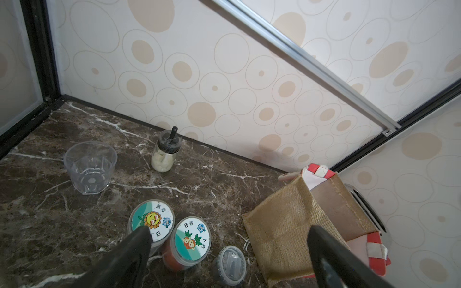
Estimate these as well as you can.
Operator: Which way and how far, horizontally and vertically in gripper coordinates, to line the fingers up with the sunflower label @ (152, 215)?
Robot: 5.9 in to the left and 6.9 in down
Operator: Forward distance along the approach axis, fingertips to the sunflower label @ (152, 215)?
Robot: 6.4 in
